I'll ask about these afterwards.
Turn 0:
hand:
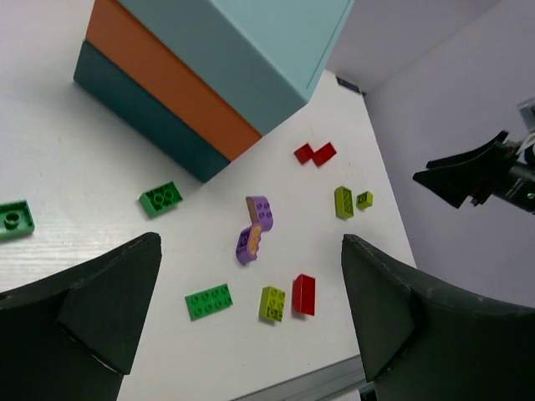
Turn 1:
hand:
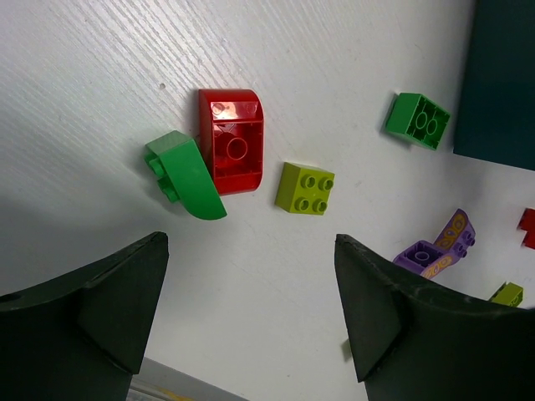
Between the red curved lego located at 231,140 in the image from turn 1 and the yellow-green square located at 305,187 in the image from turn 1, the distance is 62 mm.
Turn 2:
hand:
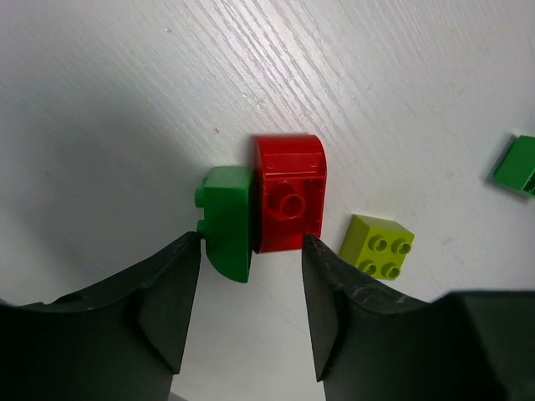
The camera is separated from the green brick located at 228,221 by 141 mm.
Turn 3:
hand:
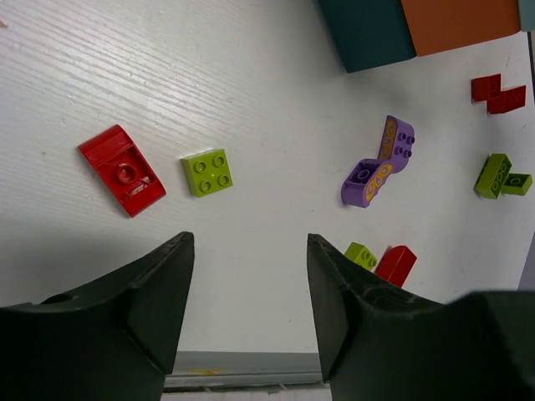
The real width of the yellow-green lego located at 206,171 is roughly 35 mm.
